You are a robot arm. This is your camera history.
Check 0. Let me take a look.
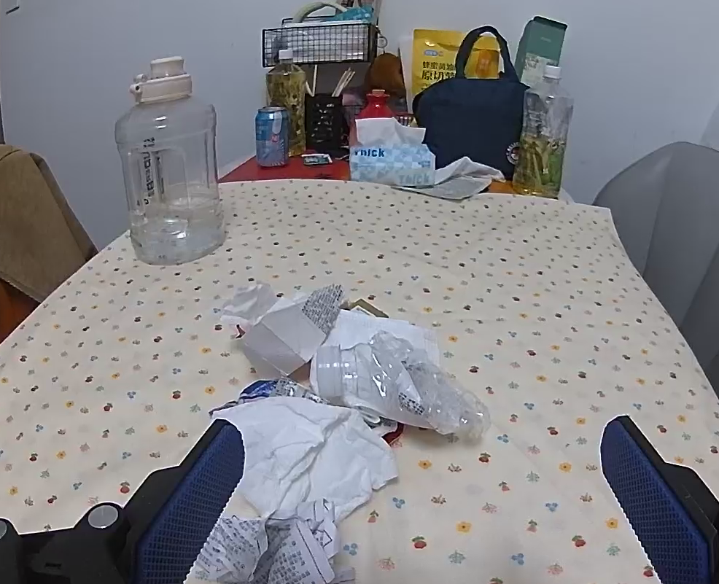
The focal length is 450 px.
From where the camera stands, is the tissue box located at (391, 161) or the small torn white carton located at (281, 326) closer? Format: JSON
{"answer": "small torn white carton"}
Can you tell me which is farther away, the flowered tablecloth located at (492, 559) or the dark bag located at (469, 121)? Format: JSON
{"answer": "dark bag"}
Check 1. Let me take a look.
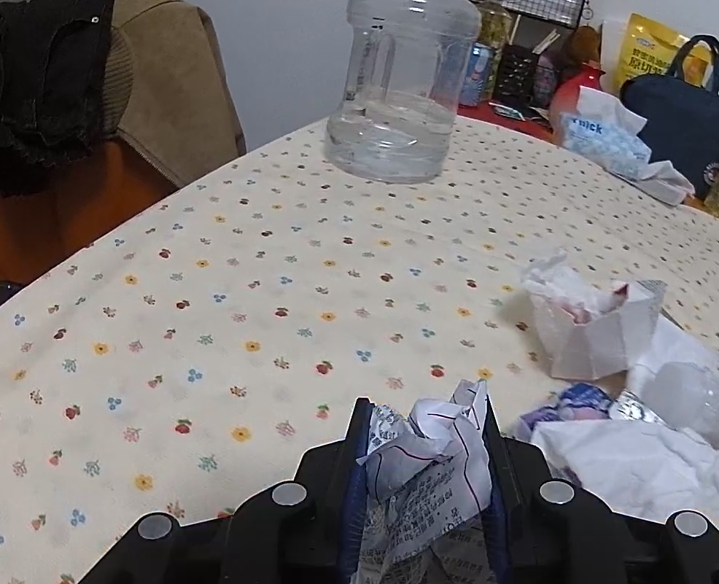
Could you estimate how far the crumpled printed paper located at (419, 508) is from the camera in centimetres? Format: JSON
{"answer_cm": 8.3}
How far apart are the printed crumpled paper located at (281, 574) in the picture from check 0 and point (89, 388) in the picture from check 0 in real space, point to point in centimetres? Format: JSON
{"answer_cm": 24.3}
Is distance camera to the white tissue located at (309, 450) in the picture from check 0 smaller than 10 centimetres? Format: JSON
{"answer": false}
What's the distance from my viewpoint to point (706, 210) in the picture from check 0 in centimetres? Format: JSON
{"answer_cm": 60.1}
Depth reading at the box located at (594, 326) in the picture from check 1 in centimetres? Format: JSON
{"answer_cm": 18.6}
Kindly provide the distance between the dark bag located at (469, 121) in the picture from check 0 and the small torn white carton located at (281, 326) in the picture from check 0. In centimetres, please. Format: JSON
{"answer_cm": 62.4}
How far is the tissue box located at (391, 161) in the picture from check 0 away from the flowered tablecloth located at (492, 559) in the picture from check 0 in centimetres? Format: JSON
{"answer_cm": 61.6}
